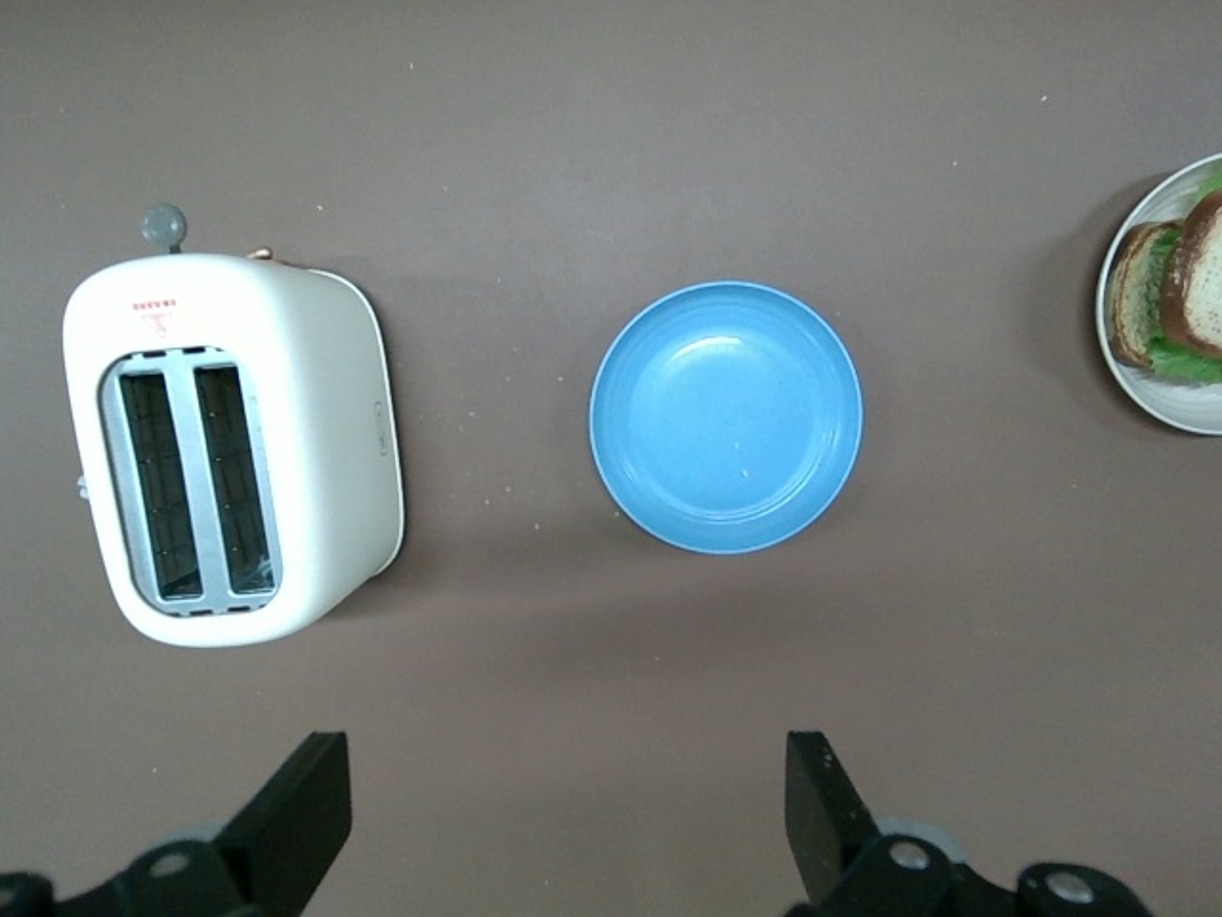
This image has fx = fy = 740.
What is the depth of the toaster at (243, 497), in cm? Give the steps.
Actual size ~ 21.5 cm
Edges: (211, 254), (262, 640)
Apparent size = sqrt((262 - 211)**2 + (640 - 254)**2) = 389 px
Depth = focal length * actual size / apparent size = 740 * 21.5 / 389 = 40.9 cm
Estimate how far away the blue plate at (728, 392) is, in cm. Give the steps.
Actual size ~ 19.9 cm
Edges: (590, 417), (862, 417)
Apparent size = 862 - 590 = 272 px
Depth = focal length * actual size / apparent size = 740 * 19.9 / 272 = 54.1 cm
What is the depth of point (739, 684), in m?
0.594
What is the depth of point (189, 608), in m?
0.419
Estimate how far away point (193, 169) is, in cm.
53.7
